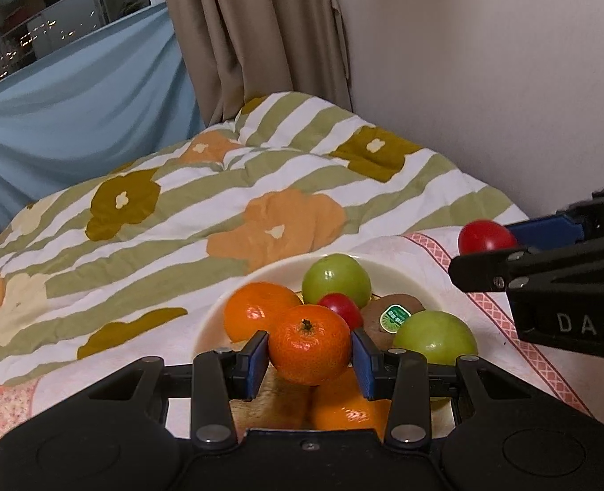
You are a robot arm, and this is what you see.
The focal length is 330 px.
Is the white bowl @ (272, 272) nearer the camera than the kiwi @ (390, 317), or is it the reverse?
the kiwi
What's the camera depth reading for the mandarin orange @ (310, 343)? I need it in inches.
~5.2 in
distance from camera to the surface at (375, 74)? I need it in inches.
~44.2 in
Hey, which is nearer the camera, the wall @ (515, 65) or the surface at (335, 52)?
the wall @ (515, 65)
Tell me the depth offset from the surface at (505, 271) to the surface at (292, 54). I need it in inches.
~41.1 in
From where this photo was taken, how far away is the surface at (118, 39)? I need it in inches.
~38.2 in
